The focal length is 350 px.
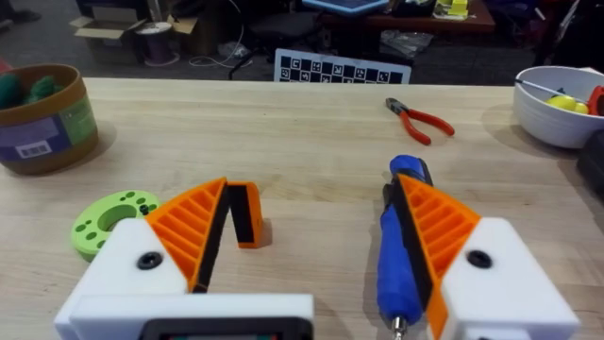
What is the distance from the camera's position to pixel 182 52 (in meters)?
3.112

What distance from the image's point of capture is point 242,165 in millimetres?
455

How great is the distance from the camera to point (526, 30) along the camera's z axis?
297.9 centimetres

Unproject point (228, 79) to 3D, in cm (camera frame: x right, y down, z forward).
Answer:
(-59.4, -65.6, 265.5)

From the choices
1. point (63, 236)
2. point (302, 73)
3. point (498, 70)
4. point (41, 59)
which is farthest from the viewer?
point (41, 59)

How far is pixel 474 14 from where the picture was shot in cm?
131.5

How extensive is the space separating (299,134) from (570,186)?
1.136ft

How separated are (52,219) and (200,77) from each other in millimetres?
2499

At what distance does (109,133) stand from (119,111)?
6.6 cm

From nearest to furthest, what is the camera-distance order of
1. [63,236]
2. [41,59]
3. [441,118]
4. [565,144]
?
[63,236]
[565,144]
[441,118]
[41,59]

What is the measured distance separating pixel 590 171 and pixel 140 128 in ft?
1.978

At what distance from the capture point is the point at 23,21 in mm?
3838

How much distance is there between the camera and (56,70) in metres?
0.479

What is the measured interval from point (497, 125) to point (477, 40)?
120.02 inches

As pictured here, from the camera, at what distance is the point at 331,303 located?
11.92 inches

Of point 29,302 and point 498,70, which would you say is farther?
point 498,70

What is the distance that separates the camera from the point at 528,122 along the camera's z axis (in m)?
0.467

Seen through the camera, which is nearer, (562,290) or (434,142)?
(562,290)

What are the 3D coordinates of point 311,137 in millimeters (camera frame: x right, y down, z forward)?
(8, -40, 503)

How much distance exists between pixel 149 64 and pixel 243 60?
0.851 metres

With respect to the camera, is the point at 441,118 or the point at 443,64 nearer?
the point at 441,118

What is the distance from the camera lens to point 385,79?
139.0 cm

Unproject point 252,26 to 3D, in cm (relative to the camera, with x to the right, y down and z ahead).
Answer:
(-36.2, -93.1, 232.5)
